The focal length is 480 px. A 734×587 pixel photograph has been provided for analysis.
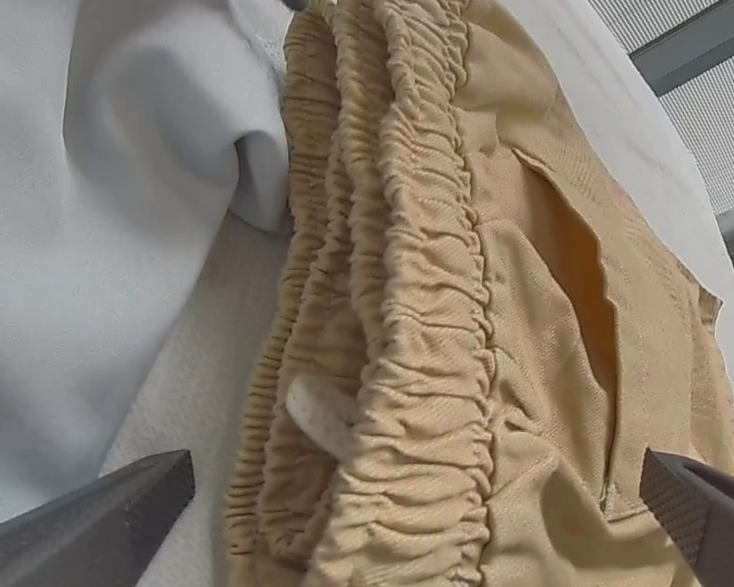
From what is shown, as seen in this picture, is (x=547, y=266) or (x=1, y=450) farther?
(x=547, y=266)

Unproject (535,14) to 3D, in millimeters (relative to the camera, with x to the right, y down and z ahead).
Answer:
(147, -244, 361)

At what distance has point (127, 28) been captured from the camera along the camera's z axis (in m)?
0.074

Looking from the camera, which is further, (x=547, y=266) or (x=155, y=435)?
(x=547, y=266)

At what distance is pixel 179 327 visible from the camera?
0.306ft

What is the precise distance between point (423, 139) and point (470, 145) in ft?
0.056

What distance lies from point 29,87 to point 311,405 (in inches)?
2.66

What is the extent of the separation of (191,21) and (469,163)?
0.063m

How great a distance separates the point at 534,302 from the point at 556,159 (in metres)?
0.047

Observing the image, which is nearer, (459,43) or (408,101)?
(408,101)

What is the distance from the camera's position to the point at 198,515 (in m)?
0.086

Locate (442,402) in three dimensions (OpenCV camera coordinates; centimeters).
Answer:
(1.2, 1.7, 7.4)

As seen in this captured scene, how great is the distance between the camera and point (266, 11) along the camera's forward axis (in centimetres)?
13.5

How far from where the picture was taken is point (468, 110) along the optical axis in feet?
0.348

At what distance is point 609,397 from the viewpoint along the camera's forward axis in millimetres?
112

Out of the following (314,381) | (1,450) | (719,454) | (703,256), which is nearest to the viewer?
(1,450)

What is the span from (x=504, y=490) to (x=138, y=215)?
0.261ft

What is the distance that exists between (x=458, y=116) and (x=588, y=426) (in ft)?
0.256

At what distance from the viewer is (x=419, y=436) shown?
0.071 metres

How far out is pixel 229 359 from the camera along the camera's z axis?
0.330 ft

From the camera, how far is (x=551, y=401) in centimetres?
10.1

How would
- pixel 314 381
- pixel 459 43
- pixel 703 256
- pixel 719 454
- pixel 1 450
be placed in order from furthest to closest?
pixel 703 256, pixel 719 454, pixel 459 43, pixel 314 381, pixel 1 450

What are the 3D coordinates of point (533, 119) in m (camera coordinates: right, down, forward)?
(0.046, -0.048, 0.123)
